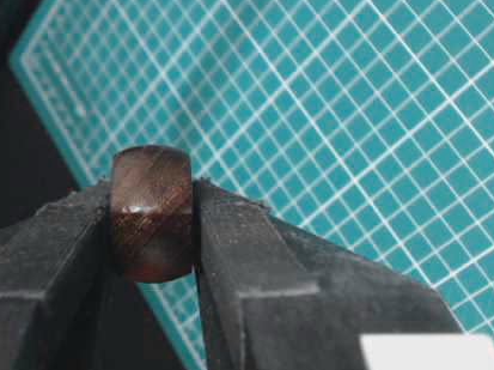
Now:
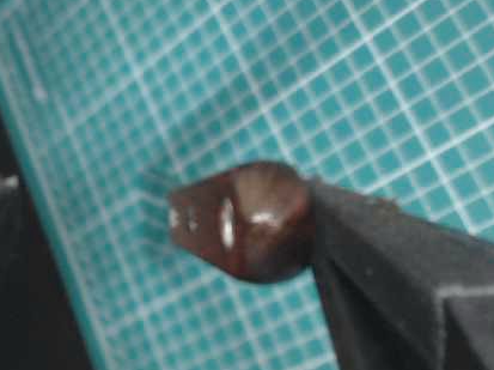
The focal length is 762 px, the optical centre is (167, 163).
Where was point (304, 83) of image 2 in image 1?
[317, 53]
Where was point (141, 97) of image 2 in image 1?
[172, 95]
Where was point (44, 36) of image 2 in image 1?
[74, 54]
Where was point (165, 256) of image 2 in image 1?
hidden
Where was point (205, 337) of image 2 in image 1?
hidden
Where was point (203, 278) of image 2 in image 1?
hidden
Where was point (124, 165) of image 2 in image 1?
hidden
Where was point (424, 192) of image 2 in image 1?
[448, 139]
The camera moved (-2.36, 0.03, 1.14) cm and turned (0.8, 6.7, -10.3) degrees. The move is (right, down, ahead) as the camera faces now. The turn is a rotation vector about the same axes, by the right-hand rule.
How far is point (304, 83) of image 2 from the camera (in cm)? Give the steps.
In image 1: (317, 53)
Lens distortion: small
With the camera's turn undone = (317, 53) rotated by (-0.8, -6.7, 10.3) degrees = (242, 86)
Parallax in x = 242 - 304 = -62 px
Pixels from centre = 242 - 167 = 75 px
Depth = (focal length * move right - pixels from centre * move ahead) / parallax = (762 * (-2.36) - 75 * 1.14) / (-62) = (-1798.32 - 85.5) / (-62) = -1883.82 / (-62) = 30.4 cm
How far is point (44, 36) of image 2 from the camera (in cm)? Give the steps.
In image 1: (74, 54)
Lens distortion: small
With the camera's turn undone = (74, 54) rotated by (-0.8, -6.7, 10.3) degrees = (3, 40)
Parallax in x = 3 - 44 = -41 px
Pixels from centre = 3 - 167 = -164 px
Depth = (focal length * move right - pixels from centre * move ahead) / parallax = (762 * (-2.36) - (-164) * 1.14) / (-41) = (-1798.32 - (-186.96)) / (-41) = -1611.36 / (-41) = 39.3 cm
